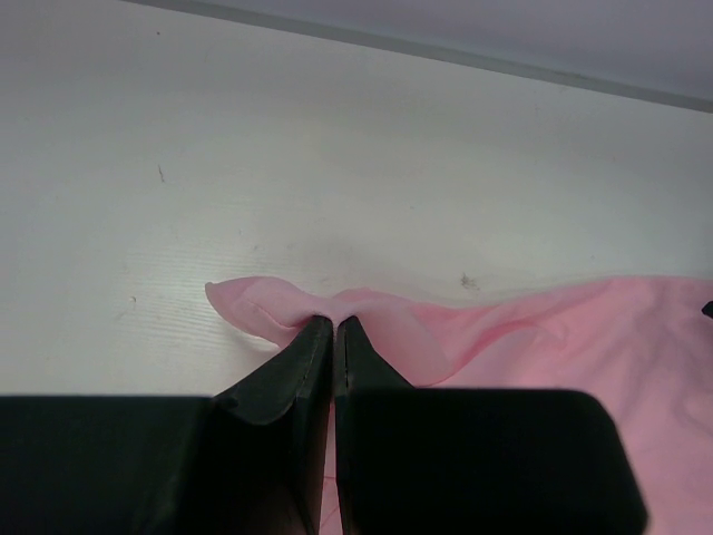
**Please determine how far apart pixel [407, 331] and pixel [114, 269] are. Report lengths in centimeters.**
It comes to 25.1 centimeters.

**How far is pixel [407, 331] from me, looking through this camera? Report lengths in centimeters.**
Looks like 38.3 centimeters.

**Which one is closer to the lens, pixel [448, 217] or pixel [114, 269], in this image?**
It's pixel [114, 269].

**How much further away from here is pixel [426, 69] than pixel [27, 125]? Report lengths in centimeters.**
Pixel [426, 69] is farther by 9.4 centimeters.

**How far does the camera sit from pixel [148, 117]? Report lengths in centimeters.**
Roughly 40.2 centimeters from the viewpoint.

